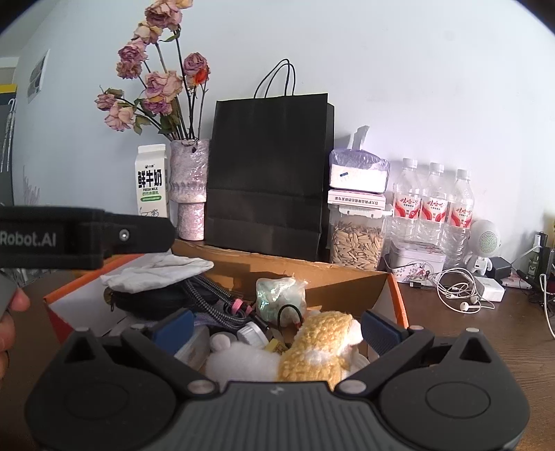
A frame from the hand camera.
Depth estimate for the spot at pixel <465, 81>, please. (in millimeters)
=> The camera is 370 mm from the spot at pixel <465, 81>.
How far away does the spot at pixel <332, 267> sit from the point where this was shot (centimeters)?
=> Maybe 31.3 cm.
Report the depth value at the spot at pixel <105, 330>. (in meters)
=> 0.247 m.
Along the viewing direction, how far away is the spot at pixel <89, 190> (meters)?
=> Depth: 0.880 m.
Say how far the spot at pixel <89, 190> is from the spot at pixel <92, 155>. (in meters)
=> It comes to 0.154 m.
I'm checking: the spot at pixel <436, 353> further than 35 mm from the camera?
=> yes
